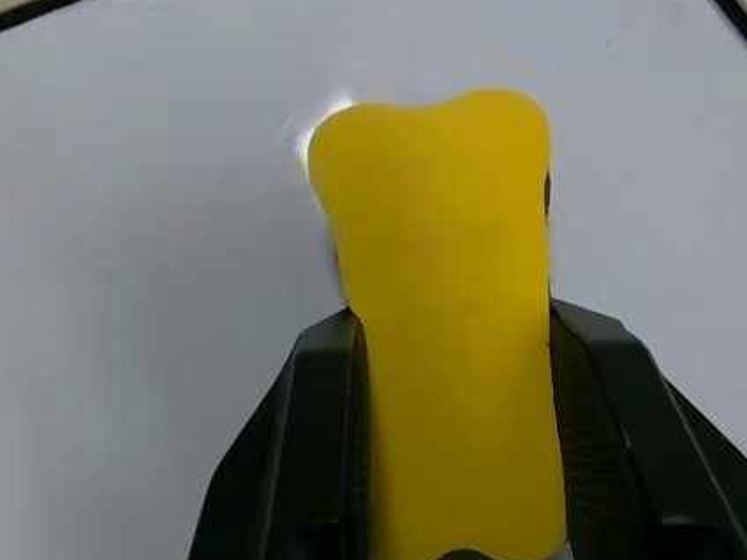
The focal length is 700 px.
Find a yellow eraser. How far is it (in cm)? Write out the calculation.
Position in the image: (432, 191)
Opposite edges: (426, 108), (457, 547)
Span in the image = sqrt((457 - 426)^2 + (547 - 108)^2) = 440 px
Actual span ≈ 6.0 cm
Distance from the camera = focal length * actual span / span in the image = 700 * 6.0 / 440 = 9.5 cm
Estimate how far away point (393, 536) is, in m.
0.09
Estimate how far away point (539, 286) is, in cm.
9.4
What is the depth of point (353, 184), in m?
0.10
